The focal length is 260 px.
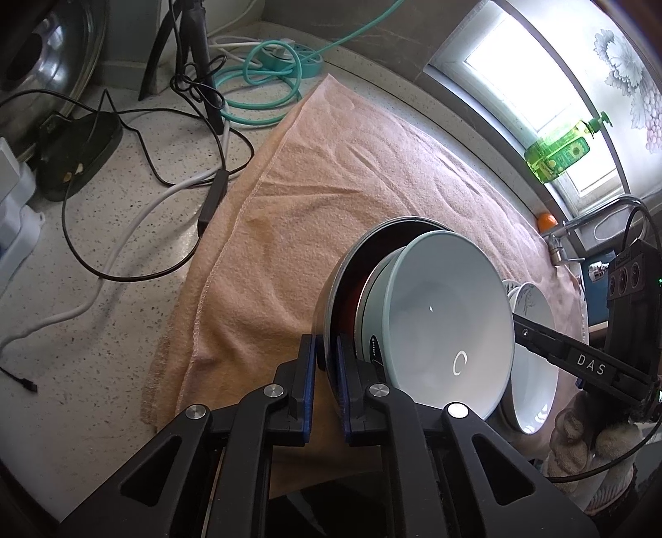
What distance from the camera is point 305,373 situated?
0.295 feet

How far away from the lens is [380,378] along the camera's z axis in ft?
0.314

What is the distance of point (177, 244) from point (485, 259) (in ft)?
0.774

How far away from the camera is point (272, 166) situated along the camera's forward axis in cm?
20.6

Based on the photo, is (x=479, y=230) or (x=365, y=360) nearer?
(x=365, y=360)

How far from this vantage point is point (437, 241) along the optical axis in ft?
0.418

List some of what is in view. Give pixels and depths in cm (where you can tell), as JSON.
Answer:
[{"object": "tripod", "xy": [195, 50]}, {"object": "metal bowl", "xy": [343, 265]}, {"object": "pale blue bowl", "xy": [446, 323], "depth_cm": 14.3}, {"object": "teal hose", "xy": [265, 79], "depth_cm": 28.9}, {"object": "tan towel", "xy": [331, 166], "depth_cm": 23.3}, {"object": "green bottle", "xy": [558, 149]}]

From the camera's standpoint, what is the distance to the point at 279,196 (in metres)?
0.201

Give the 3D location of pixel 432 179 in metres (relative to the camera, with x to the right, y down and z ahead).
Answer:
(0.138, -0.124, 0.294)

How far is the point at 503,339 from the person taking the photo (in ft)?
0.436

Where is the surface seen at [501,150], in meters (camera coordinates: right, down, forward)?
(0.407, -0.288, 0.434)

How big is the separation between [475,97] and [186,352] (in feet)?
2.366

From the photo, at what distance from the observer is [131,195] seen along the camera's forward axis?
0.185 metres

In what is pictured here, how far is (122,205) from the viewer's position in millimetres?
179

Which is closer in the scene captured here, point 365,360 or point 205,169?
point 365,360

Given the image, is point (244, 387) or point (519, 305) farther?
point (519, 305)

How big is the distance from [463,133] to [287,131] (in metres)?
0.433

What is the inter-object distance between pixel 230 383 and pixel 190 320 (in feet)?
0.160
